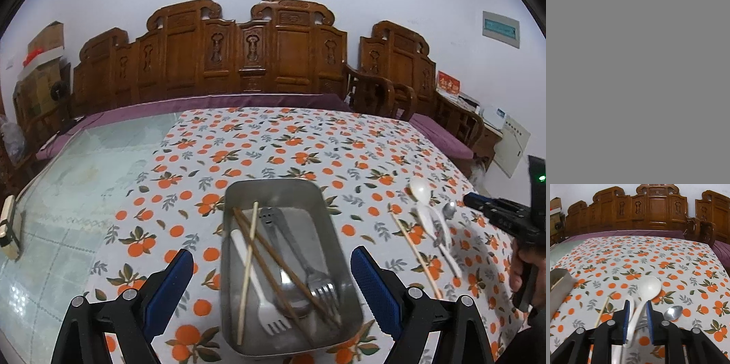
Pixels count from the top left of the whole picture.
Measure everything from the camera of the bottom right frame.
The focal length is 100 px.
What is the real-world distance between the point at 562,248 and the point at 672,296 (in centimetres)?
89.8

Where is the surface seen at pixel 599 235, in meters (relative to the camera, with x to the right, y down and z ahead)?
(-0.522, -0.503, 1.161)

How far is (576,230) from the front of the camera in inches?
56.64

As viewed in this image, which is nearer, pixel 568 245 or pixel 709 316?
pixel 709 316

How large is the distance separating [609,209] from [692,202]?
1.105 meters

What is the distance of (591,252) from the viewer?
47.4cm

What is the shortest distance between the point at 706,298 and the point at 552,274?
51.1 centimetres

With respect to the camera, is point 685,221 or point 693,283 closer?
point 693,283

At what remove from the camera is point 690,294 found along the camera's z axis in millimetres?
231

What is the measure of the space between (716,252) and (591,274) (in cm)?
80.8

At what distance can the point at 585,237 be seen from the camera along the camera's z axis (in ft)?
3.910

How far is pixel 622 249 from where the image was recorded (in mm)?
458

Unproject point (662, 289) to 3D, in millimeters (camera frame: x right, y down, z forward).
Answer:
(57, 39, 253)

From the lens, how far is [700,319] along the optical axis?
6.85 inches

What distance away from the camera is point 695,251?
0.416m

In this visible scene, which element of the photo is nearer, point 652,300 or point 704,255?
point 652,300

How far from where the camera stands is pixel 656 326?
0.241 ft
